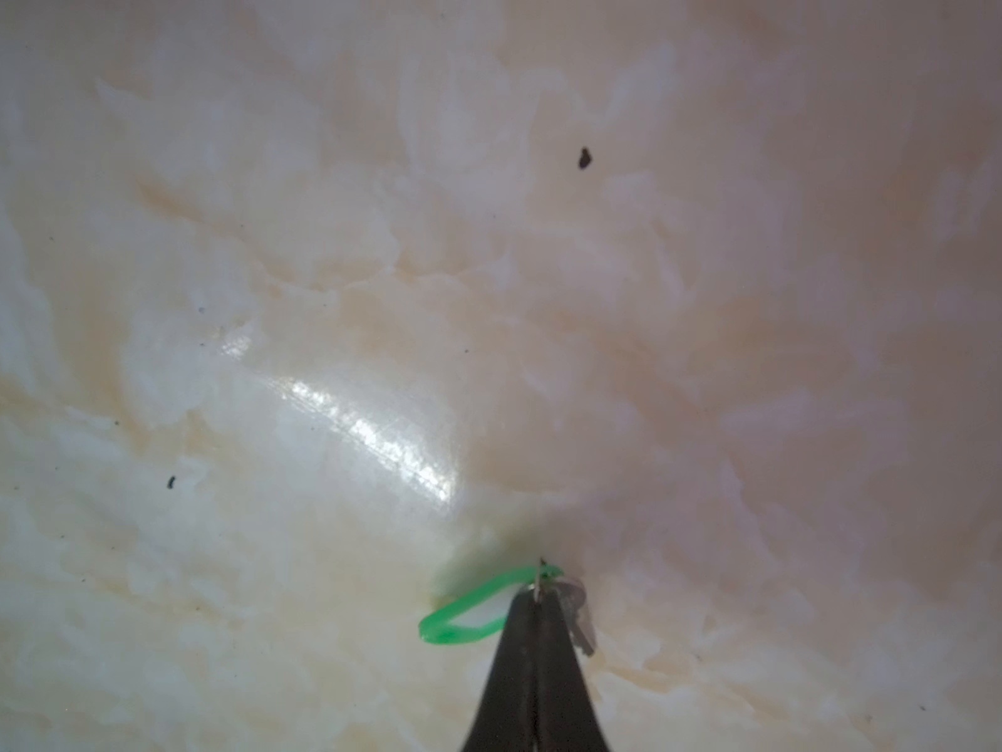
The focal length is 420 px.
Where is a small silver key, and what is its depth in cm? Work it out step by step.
Position in the image: (571, 591)
Opposite edges: (563, 576), (593, 652)
Apparent size = sqrt((593 - 563)**2 + (652 - 576)**2) = 82 px
Real size ~ 2.5 cm
Distance from the camera = focal length * real size / apparent size = 420 * 2.5 / 82 = 12.8 cm
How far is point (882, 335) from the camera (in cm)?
10.7
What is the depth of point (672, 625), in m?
0.125
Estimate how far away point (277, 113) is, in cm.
10.0
